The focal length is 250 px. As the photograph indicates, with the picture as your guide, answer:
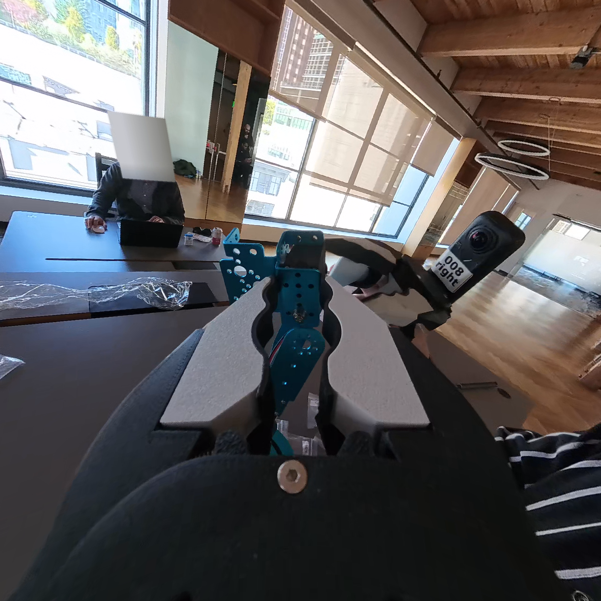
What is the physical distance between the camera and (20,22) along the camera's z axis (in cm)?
198.4

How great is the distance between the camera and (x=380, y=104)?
162.76 inches

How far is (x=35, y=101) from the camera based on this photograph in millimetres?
2246

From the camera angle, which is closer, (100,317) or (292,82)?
(100,317)

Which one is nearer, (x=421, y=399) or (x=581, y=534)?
(x=421, y=399)

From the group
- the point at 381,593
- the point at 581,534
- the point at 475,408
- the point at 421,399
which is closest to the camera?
the point at 381,593

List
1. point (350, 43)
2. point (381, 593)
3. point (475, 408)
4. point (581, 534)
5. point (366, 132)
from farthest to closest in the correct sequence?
1. point (366, 132)
2. point (350, 43)
3. point (475, 408)
4. point (581, 534)
5. point (381, 593)

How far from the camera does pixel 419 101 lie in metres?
4.36

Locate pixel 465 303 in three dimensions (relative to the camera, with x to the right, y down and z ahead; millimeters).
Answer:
(3049, 61, 4648)

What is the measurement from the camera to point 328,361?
0.266 ft

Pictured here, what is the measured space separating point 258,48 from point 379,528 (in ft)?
12.22

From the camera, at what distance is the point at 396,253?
0.27 metres

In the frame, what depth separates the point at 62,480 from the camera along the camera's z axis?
0.910ft

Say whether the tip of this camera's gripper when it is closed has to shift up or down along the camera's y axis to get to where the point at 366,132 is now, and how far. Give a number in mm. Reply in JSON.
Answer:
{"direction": "up", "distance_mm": 2872}

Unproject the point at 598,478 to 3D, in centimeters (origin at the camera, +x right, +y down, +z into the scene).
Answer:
(28.0, 16.7, 23.7)

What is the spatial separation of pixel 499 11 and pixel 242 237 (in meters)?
4.05

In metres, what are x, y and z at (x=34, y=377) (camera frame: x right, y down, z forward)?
(-0.377, 0.109, 0.358)

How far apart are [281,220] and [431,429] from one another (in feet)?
15.18

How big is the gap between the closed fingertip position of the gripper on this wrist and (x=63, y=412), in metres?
0.40

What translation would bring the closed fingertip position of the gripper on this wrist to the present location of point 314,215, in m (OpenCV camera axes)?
(0.271, -1.598, 4.632)

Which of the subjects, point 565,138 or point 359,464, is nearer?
point 359,464

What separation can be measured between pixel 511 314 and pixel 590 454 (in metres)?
6.10

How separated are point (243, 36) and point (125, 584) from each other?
12.011 ft

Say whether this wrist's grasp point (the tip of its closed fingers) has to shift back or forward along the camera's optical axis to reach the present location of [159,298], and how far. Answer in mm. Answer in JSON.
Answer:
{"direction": "forward", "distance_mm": 421}

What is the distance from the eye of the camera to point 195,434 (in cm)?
6.1

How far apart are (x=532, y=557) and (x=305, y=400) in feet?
1.48

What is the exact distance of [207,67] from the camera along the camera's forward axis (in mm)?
2257
